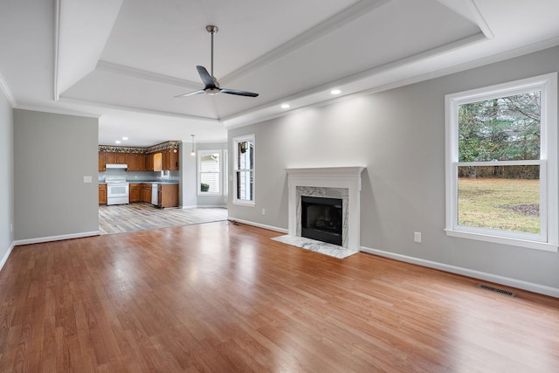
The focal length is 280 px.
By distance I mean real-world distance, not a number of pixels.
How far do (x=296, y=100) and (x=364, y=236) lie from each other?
253 cm

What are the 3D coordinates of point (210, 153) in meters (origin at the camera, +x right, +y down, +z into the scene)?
(-2.57, -1.23, 10.21)

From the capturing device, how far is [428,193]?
3529 mm

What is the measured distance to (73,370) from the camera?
5.58 ft

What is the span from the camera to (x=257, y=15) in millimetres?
2848

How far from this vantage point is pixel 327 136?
4773mm

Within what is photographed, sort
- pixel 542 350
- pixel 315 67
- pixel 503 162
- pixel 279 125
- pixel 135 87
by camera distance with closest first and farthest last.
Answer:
pixel 542 350 < pixel 503 162 < pixel 315 67 < pixel 135 87 < pixel 279 125

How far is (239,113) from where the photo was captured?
596 centimetres

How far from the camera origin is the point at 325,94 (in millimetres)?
4410

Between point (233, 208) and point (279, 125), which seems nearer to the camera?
point (279, 125)

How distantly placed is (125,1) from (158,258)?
317cm

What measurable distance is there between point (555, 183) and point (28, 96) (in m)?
6.89

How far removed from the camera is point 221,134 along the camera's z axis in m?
8.54

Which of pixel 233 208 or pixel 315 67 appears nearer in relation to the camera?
pixel 315 67

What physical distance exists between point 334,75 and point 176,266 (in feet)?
11.2

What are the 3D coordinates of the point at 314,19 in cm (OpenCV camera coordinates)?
(38, -179, 295)

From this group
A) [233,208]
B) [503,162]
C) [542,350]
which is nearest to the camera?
[542,350]

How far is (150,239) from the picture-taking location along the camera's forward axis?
5195 millimetres

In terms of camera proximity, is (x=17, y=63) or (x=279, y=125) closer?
(x=17, y=63)

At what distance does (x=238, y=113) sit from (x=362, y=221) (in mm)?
3489

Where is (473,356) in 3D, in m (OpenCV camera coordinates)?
(1.28, 1.13, 1.82)

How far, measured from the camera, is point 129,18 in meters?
2.94

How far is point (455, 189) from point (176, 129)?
682 centimetres
